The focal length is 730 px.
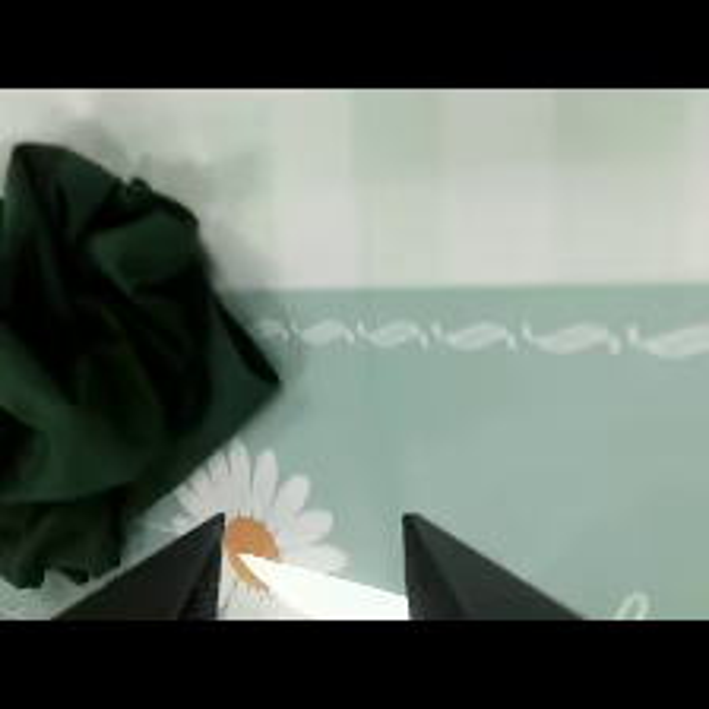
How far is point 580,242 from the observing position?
23.8 centimetres

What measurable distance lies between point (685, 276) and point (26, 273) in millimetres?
289

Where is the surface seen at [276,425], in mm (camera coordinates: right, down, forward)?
(-15, 15, 347)

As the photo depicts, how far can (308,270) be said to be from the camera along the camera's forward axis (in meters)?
0.311

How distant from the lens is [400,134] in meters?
0.269

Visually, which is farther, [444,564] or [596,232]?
[596,232]

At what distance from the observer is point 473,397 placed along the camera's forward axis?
27.7 cm

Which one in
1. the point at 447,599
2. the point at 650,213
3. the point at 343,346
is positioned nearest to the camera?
the point at 447,599

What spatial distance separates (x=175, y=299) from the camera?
0.347 meters

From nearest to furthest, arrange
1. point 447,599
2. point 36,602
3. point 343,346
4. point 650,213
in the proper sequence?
point 447,599
point 650,213
point 343,346
point 36,602

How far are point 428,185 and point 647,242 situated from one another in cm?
7.9

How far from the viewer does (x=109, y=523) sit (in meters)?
0.421

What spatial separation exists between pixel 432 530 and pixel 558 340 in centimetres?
10.3

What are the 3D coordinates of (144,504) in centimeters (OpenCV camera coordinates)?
(-9.3, 6.3, 41.0)

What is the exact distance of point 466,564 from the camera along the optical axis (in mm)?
159

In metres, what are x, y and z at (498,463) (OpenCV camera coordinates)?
(0.073, 0.027, 0.277)

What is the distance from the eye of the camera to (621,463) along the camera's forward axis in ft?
0.812

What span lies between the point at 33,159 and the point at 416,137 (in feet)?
0.653

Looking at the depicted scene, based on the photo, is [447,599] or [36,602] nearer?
[447,599]

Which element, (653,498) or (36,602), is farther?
(36,602)

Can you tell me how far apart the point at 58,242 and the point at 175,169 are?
0.070 metres

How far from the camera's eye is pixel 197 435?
1.206 feet

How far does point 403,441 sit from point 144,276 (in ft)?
0.473
